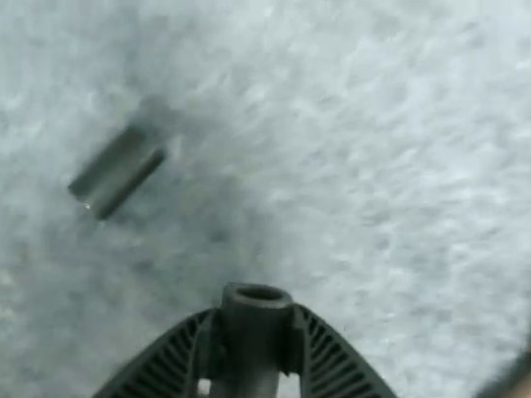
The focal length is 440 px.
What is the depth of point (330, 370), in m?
0.099
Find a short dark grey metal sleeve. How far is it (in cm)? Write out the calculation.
Location: (133, 155)
Edge pixels: (83, 204), (152, 136)
Apparent span = √((152 − 83)² + (204 − 136)²) = 97 px
Real span ≈ 3.5 cm
Distance = focal length × real span ÷ apparent span = 440 × 3.5 ÷ 97 = 15.9 cm
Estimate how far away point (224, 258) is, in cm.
16.8
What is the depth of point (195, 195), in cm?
17.3
